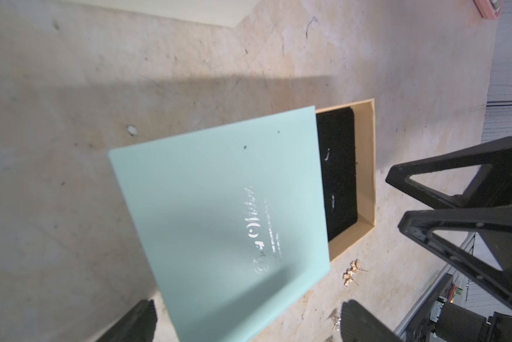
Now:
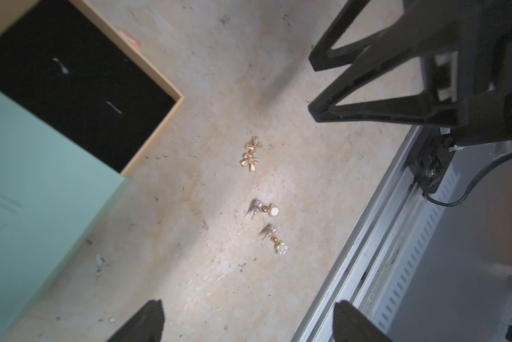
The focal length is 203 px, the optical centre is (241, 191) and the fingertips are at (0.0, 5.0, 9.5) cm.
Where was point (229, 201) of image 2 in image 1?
[323, 302]
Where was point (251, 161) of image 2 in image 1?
[349, 278]
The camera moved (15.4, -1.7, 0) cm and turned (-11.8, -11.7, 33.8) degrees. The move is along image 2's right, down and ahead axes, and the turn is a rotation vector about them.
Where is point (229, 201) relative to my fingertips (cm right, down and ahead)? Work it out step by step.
Match in image 1: (323, 302)
Lens distortion: small
Without the rotation = (323, 302) rotated by (11.8, 11.7, -33.8) degrees = (409, 187)
Parallax in x = 409 - 229 = 180 px
Pixels from centre = 409 - 241 = 168 px
Depth = (focal length × move right - pixels from centre × move ahead) / parallax = (203 × 15.4 - 168 × 0) / 180 = (3126.2 - 0) / 180 = 3126.2 / 180 = 17.4 cm
Right of the camera = (x - centre x) × depth / focal length = (229 - 241) × 17.4 / 203 = -1.0 cm
Down from the camera = (y - centre y) × depth / focal length = (201 - 191) × 17.4 / 203 = 0.9 cm
Offset = (right, down, depth) - fingertips = (-1.0, 0.9, 17.4) - (0.0, 5.0, 9.5) = (-1.0, -4.1, 7.9) cm
If I closed now, would that point be between the fingertips? no
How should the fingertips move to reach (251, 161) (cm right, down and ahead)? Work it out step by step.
Match in image 1: (349, 278)
Lens distortion: small
Without the rotation = (349, 278) rotated by (11.8, 11.7, -33.8) degrees = (426, 149)
Parallax in x = 426 - 251 = 175 px
Pixels from centre = 426 - 241 = 185 px
Depth = (focal length × move right - pixels from centre × move ahead) / parallax = (203 × 15.4 - 185 × 0) / 175 = (3126.2 - 0) / 175 = 3126.2 / 175 = 17.9 cm
Right of the camera ≈ 0.8 cm
Down from the camera ≈ -2.4 cm
Offset = (right, down, depth) - fingertips = (0.8, -2.4, 17.9) - (0.0, 5.0, 9.5) = (0.8, -7.4, 8.4) cm
If I closed now, would that point be between the fingertips? no
